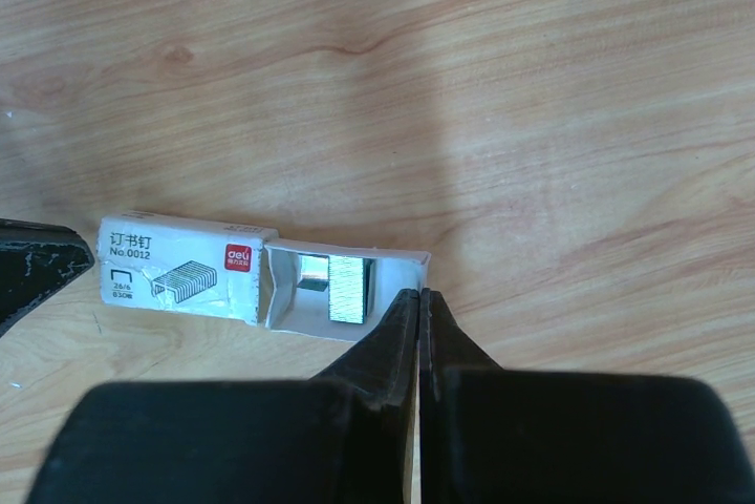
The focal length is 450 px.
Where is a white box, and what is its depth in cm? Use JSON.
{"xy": [179, 263], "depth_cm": 14.5}
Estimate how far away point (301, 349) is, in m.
0.174
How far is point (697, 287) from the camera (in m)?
0.164
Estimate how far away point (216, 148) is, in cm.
15.5
